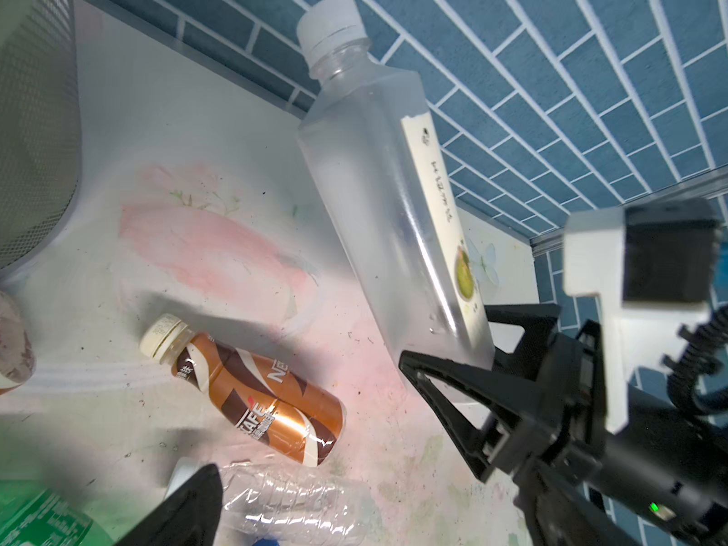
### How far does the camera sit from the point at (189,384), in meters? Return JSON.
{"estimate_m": 0.253}

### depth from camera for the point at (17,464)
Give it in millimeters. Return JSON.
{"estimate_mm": 187}

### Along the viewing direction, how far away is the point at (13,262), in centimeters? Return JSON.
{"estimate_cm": 21.3}

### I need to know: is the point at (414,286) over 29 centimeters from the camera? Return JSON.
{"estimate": false}

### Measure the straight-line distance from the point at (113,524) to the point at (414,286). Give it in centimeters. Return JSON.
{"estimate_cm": 25.6}

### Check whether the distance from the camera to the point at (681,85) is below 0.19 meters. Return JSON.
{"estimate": false}

